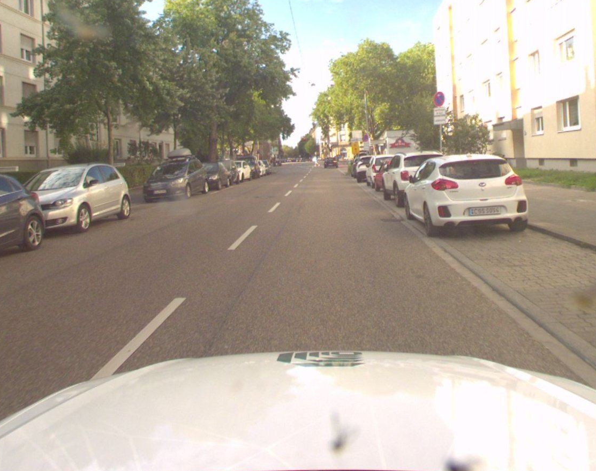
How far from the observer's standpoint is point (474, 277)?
6.50 meters

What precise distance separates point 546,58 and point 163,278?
2271 cm

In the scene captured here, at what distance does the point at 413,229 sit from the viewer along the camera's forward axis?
35.0 ft

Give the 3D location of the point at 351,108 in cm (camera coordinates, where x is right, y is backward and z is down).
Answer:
(787, -7328, -1811)

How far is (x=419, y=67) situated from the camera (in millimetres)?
74819

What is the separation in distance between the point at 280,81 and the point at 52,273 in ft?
128

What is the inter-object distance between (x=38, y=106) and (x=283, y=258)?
20.6 meters

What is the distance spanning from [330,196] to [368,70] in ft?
182

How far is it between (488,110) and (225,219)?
2735 cm

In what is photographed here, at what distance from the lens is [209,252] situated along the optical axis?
8416mm

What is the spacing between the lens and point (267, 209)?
1521 cm

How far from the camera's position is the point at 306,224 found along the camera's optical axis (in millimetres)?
11795

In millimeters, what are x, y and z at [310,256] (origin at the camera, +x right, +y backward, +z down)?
(200, -8007, 289)

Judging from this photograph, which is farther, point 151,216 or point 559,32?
point 559,32

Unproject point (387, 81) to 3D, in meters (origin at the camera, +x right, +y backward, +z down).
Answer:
(12.51, -69.66, -21.10)

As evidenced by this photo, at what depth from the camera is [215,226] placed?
11591 millimetres

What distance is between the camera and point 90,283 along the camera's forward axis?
6.55 metres

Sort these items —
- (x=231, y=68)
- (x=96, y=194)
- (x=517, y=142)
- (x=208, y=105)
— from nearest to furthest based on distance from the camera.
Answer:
(x=96, y=194) → (x=517, y=142) → (x=208, y=105) → (x=231, y=68)

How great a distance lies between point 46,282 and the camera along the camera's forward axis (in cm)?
666

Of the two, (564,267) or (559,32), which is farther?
(559,32)

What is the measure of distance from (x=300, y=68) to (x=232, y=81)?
640 centimetres

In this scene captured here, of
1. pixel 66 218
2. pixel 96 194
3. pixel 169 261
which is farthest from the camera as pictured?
pixel 96 194
